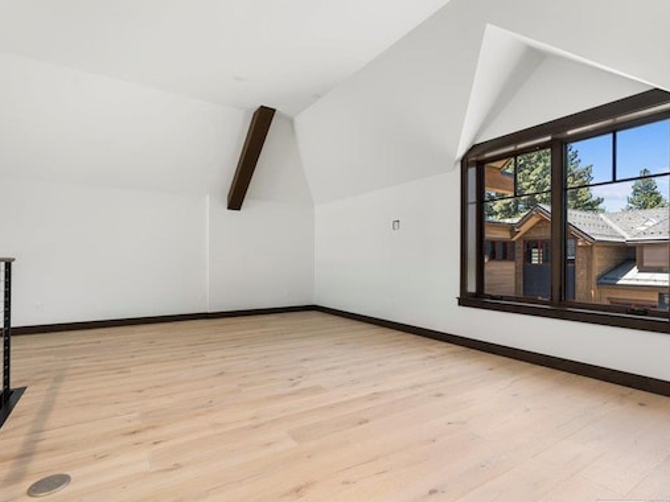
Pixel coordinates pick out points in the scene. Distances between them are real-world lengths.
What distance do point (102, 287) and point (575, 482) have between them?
571 cm

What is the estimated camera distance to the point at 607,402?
2.78 metres

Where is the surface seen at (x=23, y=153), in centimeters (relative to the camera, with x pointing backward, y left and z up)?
(-440, 396, 123)

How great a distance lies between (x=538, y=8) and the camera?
272 centimetres

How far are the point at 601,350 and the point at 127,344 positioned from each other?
486cm

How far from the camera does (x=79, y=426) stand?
2163mm

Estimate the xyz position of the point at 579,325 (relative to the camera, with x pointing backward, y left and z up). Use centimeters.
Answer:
(-343, -217, -67)

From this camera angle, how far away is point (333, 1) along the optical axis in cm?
284

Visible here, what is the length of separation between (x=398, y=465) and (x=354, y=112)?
13.2 ft

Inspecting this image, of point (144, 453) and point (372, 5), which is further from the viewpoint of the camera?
point (372, 5)

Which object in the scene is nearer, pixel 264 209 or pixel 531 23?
pixel 531 23

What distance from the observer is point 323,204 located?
707 cm

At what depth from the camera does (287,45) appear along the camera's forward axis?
3424 mm

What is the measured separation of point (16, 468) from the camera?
1702 mm

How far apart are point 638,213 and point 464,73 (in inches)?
75.2

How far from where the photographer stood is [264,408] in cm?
252

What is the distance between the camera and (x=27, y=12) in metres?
2.82

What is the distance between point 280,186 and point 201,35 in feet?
11.4

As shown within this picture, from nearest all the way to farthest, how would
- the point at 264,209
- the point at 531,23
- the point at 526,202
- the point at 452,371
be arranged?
1. the point at 531,23
2. the point at 452,371
3. the point at 526,202
4. the point at 264,209

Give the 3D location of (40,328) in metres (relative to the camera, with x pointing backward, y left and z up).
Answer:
(-4.69, 4.01, -1.05)

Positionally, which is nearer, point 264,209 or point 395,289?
point 395,289

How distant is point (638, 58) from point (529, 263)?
2.02 metres

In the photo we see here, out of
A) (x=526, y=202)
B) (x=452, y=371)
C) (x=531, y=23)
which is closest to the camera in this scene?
(x=531, y=23)
